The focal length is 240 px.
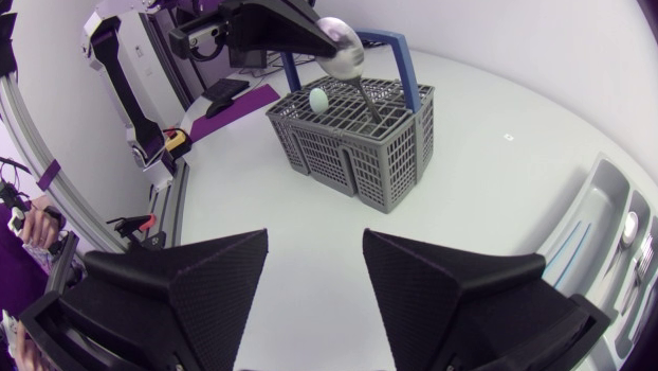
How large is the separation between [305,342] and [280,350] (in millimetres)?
29

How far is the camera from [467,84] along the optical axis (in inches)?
20.18

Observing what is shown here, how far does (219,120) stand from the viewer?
2.477ft

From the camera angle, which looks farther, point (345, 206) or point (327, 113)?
point (345, 206)

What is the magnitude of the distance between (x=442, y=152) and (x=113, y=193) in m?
1.942

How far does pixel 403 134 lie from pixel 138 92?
3.076 meters

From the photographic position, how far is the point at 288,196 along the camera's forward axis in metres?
0.390

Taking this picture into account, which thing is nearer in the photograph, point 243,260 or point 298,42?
point 243,260

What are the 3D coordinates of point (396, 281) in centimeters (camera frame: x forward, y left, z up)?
(8.1, -2.5, -3.5)

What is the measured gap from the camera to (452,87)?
1.692 ft

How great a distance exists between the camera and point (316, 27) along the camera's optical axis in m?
0.156

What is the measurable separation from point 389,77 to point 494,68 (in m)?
0.335

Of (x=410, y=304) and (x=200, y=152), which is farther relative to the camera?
(x=200, y=152)

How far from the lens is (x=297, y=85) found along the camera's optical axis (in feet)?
1.231

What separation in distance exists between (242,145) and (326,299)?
1.444 ft

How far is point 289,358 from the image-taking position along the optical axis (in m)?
0.205

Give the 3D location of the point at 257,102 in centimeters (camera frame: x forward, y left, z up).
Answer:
(76.6, 24.4, 28.4)

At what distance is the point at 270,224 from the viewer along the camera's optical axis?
13.97 inches

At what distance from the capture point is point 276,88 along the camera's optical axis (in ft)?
2.733

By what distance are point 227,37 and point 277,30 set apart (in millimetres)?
43

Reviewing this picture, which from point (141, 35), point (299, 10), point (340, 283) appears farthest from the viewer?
point (141, 35)

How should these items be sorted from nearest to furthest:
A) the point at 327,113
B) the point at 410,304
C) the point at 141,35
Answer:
the point at 410,304 < the point at 327,113 < the point at 141,35

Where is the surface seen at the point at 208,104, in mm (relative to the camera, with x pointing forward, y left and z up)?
(984, 563, 376)
